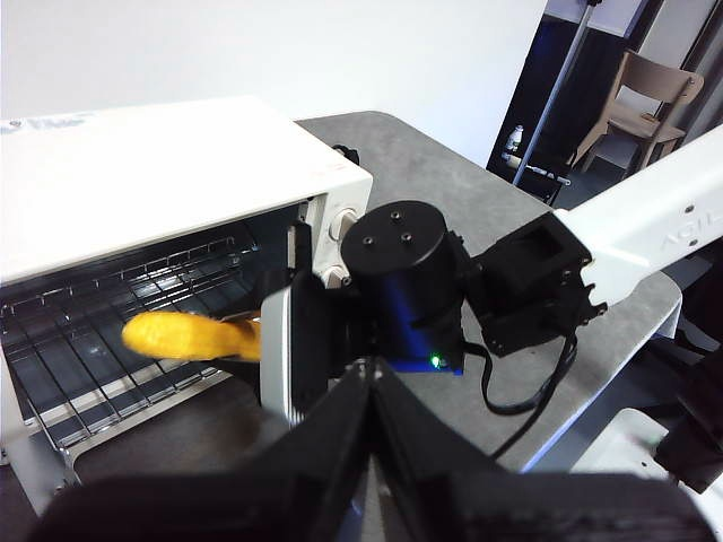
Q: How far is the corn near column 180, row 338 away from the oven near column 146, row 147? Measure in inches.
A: Just about 9.6 inches.
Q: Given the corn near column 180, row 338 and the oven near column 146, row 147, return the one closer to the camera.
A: The corn is closer to the camera.
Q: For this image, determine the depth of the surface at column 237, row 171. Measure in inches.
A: Maybe 18.0 inches.
